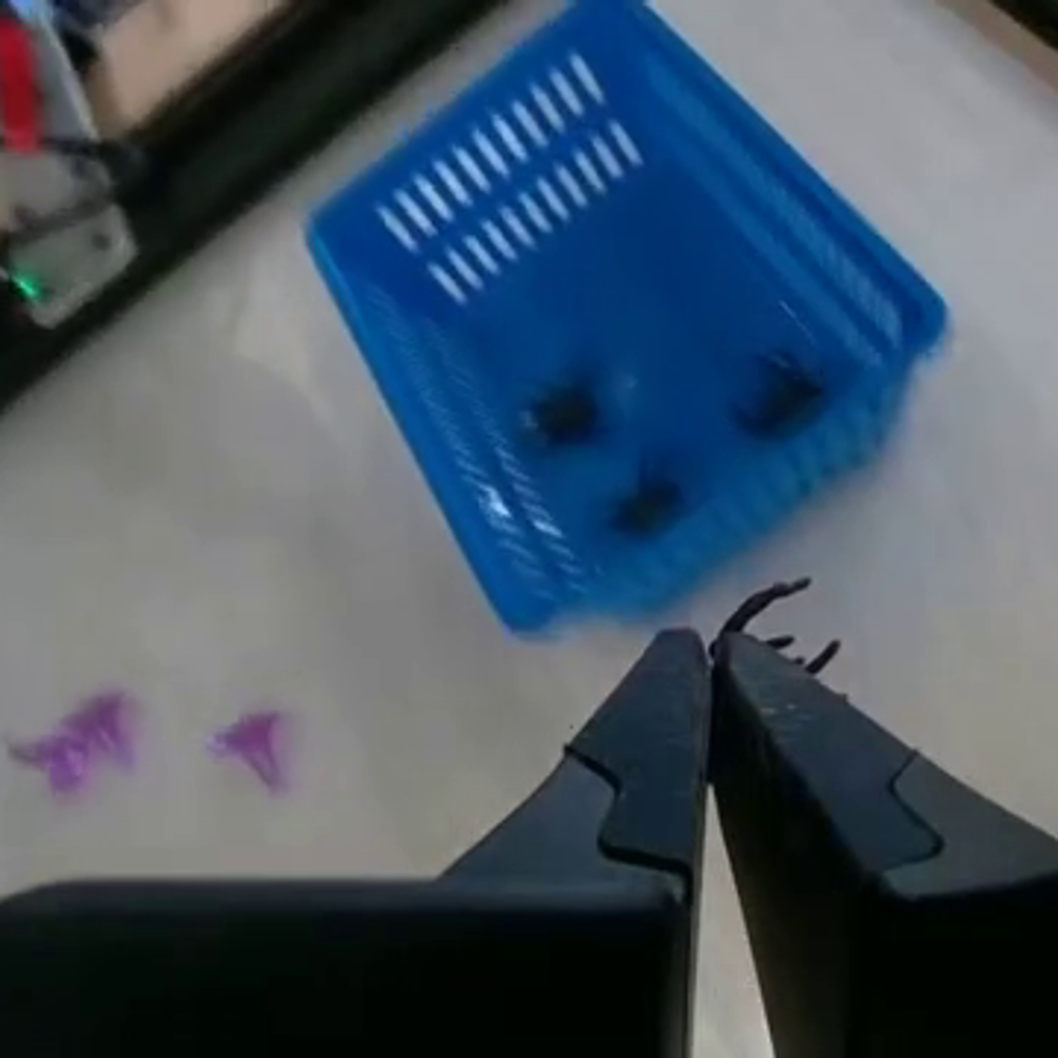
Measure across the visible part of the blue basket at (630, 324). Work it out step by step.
Actual span ≈ 11.3 cm
Edge pixels: (423, 472), (804, 159)
Span in pixels = √((804 - 423)² + (472 - 159)²) = 493 px
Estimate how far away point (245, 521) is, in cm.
32.0
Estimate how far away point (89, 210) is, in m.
0.372
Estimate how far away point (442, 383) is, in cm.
26.5
